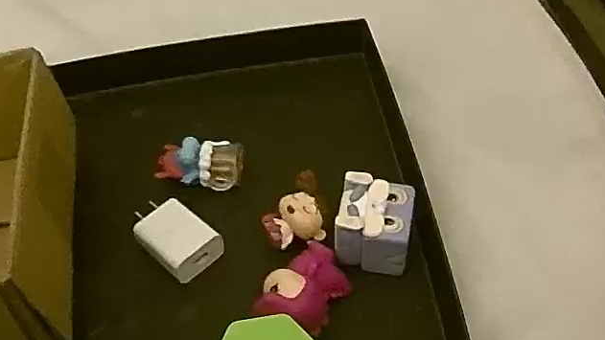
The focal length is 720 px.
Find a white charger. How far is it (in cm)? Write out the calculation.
Pixel: (177, 238)
Edge pixels: (150, 212), (208, 267)
Apparent size = √((208 - 150)² + (267 - 212)²) = 80 px
True size ≈ 5.2 cm
Distance = focal length · true size / apparent size = 720 · 5.2 / 80 = 46.8 cm
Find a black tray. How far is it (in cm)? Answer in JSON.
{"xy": [324, 111], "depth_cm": 51.1}
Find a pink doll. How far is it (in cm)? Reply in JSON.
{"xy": [297, 299], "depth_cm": 38.6}
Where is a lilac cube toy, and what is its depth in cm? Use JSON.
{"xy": [375, 223], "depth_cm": 40.0}
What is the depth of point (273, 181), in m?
0.477
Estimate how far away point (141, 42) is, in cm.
62.6
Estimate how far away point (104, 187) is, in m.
0.498
